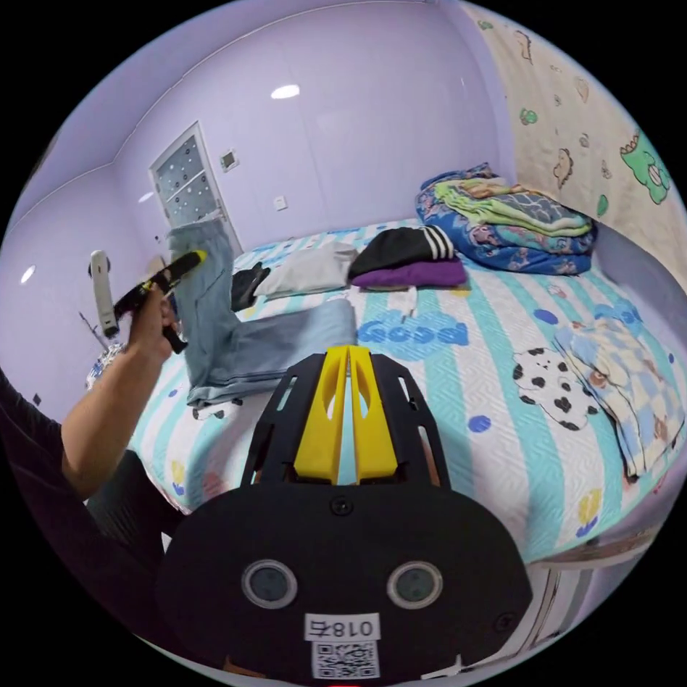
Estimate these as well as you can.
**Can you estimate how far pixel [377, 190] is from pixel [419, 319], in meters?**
1.172

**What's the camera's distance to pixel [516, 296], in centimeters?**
40.5

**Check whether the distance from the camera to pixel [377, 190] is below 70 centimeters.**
nope

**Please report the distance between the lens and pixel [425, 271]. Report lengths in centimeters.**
48.1

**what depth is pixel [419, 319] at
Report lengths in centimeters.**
43.0

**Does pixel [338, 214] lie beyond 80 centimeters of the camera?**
yep

